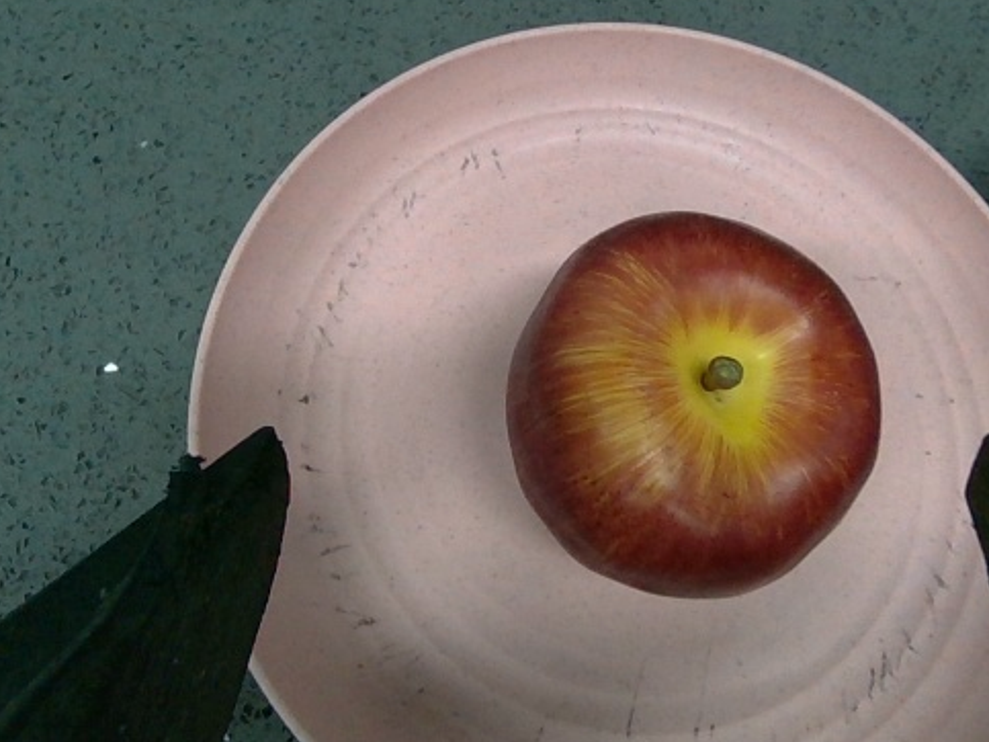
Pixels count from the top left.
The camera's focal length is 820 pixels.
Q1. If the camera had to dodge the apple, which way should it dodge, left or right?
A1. left

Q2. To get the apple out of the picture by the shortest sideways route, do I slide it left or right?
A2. right

